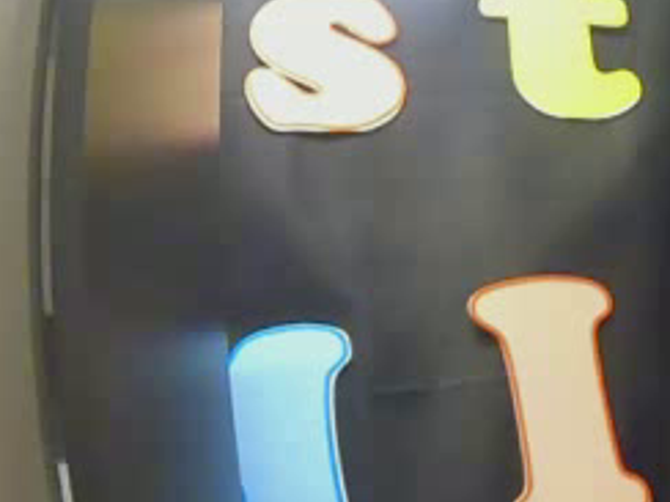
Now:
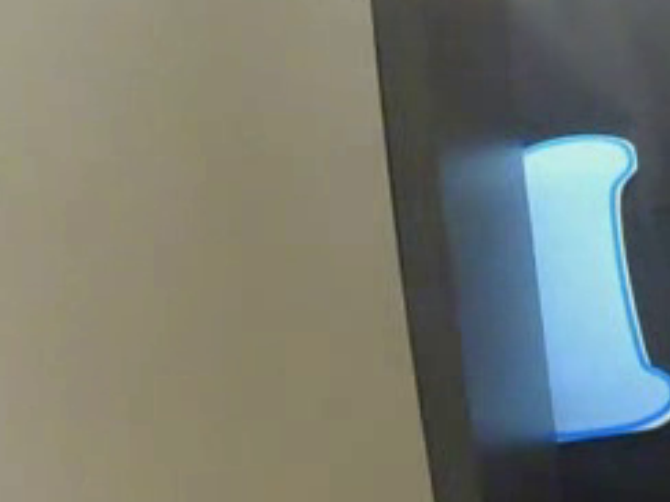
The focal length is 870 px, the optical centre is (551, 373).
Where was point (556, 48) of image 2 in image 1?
[283, 234]
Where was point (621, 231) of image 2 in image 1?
[334, 417]
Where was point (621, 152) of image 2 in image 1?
[337, 341]
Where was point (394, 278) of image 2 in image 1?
out of view
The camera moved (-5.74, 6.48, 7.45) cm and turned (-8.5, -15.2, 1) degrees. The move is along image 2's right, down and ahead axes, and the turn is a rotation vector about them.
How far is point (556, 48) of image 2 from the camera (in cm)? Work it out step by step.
Match in image 1: (283, 234)
Lens distortion: too large to triangulate
Depth by eye ≈ 78.4 cm
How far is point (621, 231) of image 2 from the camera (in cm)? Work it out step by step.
Match in image 1: (334, 417)
Lens distortion: too large to triangulate
Depth by eye ≈ 78.3 cm
